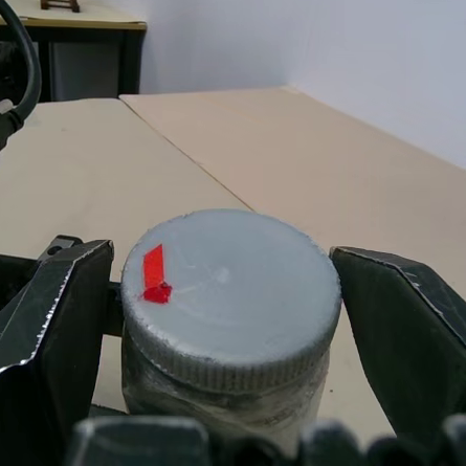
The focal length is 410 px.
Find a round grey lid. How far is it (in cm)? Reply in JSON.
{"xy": [231, 293], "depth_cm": 8.2}
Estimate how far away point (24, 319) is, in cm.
6.4
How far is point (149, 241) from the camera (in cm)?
9.4
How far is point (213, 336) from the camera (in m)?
0.074
